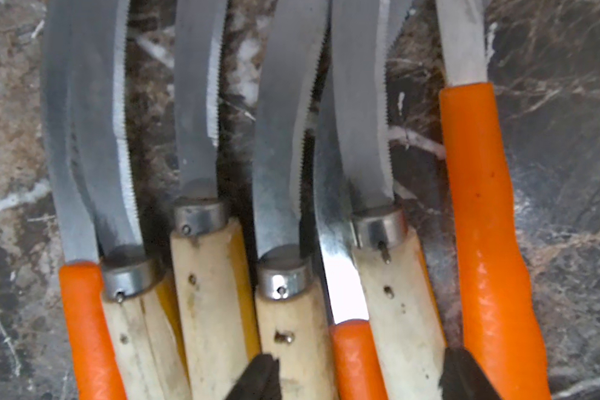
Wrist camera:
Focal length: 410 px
**Seen from the camera, does reaching the outermost orange handle at (502, 329) from its right put the hand between the wooden handle at (401, 303) and the outermost orange handle at (502, 329)?**
no

**Tap the wooden handle at (401, 303) on its side farthest from the outermost orange handle at (502, 329). Does it scoot left or right as the camera sees it?**
right

